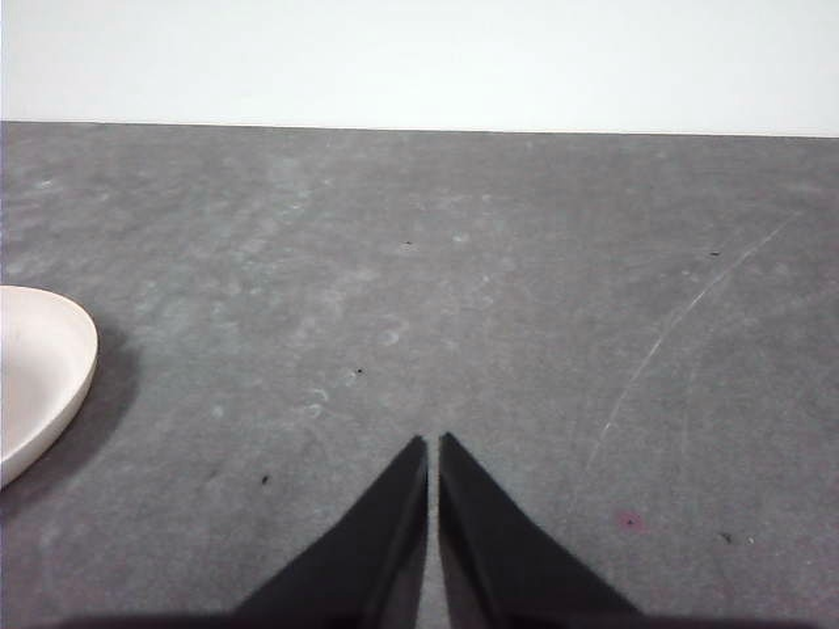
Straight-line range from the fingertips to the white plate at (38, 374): 33 cm.
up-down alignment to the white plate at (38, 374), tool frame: Down: 9 cm.
